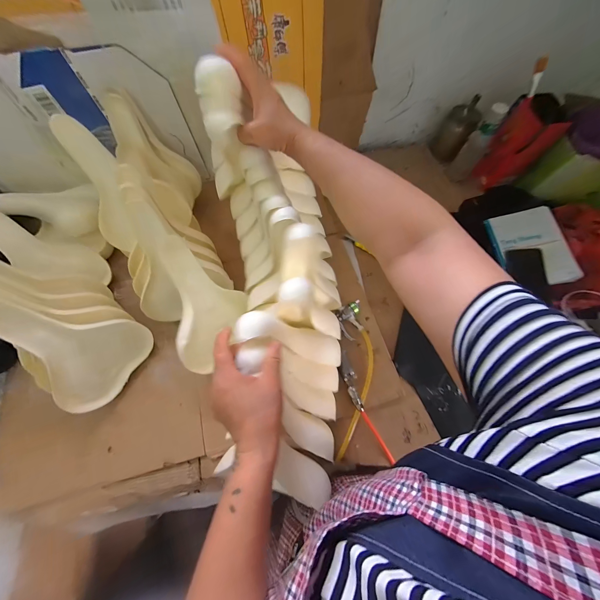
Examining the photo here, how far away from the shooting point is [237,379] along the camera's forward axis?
284 millimetres

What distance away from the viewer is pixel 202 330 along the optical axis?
477mm

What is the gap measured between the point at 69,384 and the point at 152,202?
37.9 centimetres

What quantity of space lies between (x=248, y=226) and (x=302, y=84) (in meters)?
0.370

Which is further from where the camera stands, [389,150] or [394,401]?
[389,150]

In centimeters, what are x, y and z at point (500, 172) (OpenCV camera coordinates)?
(55.4, -35.2, 69.9)

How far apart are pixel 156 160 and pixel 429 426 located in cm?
86.2

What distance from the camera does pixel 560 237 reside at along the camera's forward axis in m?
0.604

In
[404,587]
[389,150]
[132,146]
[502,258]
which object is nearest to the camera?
[404,587]

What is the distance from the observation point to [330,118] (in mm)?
661

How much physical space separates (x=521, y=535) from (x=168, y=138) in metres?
0.874

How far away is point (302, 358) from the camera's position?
0.406 meters

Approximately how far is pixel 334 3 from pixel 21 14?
56.3 cm

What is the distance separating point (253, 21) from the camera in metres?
0.489

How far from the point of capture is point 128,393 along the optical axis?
55.4 centimetres

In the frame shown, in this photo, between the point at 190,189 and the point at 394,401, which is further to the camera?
the point at 190,189

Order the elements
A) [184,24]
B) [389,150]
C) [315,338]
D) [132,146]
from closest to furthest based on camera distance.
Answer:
1. [315,338]
2. [184,24]
3. [132,146]
4. [389,150]

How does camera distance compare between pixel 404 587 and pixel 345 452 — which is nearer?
pixel 404 587

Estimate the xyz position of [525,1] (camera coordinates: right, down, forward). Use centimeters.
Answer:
(49.0, -64.6, 54.7)

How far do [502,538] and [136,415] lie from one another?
624mm

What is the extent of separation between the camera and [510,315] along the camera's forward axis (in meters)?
0.174

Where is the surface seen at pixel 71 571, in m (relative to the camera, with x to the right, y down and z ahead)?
(-0.542, 0.643, 0.598)

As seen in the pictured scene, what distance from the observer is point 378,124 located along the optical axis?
745mm
